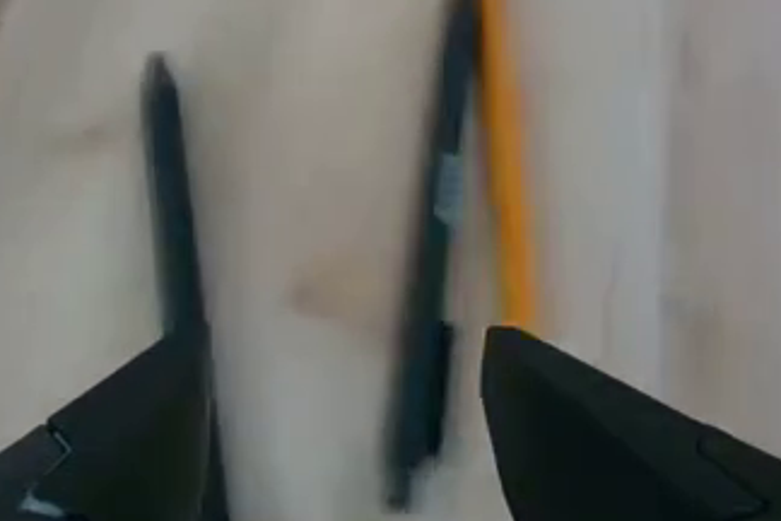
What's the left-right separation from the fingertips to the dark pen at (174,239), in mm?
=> left 34 millimetres
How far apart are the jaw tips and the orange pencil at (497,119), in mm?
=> around 119 millimetres
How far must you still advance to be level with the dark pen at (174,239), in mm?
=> around 73 millimetres
